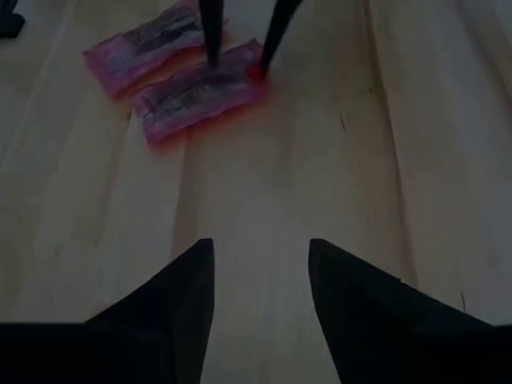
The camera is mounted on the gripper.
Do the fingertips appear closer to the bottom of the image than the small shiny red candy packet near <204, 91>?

yes

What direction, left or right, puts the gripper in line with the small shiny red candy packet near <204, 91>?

left

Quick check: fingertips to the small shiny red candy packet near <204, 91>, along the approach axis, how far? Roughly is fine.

~17 centimeters

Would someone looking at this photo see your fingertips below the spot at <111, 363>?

no

